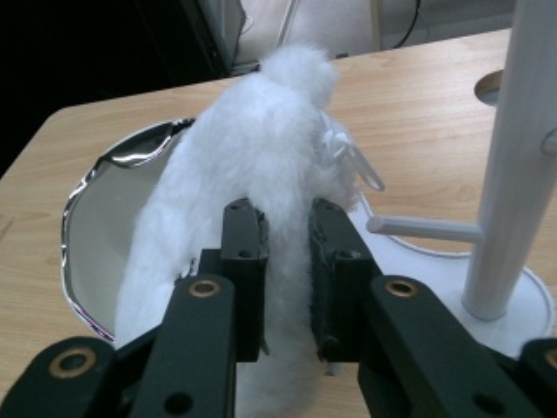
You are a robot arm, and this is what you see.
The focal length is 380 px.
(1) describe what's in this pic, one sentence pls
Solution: A wrist-camera view of black gripper fingers at a fluffy white item on a wood-look table, with a silver-rimmed object on the left and a white stand with a peg on the right.
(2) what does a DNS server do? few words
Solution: Translates domain names into IP addresses.
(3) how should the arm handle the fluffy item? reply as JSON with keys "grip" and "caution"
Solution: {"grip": "close gently around the thick part of the body, since it's soft and will compress", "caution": "keep the loose fur and the thin white loop from snagging on the fingers or the stand"}
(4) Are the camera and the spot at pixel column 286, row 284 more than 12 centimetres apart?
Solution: Nope
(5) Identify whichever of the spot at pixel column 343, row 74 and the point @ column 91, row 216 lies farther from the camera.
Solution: The spot at pixel column 343, row 74 is deeper.
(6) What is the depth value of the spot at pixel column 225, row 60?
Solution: 169 centimetres from the camera.
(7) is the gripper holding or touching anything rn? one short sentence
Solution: Its fingers are on either side of a white furry item and look to be touching it.
